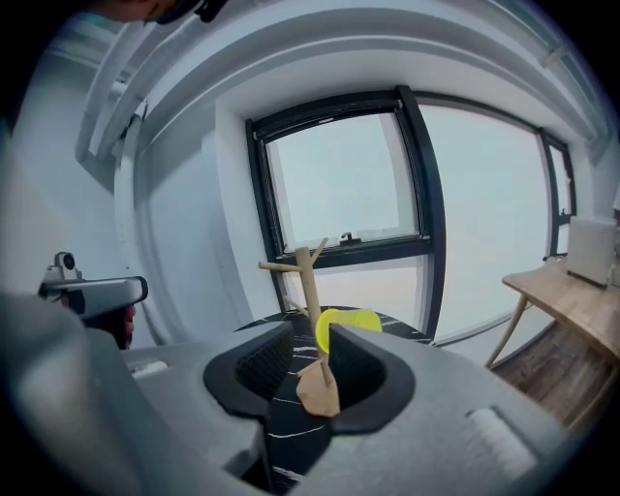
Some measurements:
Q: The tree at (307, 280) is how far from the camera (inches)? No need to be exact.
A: 8 inches from the camera.
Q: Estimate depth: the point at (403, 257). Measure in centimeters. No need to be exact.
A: It's 71 centimeters away.
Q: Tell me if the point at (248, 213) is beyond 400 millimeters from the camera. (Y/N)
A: Y.
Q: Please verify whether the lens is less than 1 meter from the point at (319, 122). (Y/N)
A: Y.
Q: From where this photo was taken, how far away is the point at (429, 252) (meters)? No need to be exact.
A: It's about 0.66 meters away.
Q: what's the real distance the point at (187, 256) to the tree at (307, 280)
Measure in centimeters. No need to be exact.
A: 77 centimeters or so.
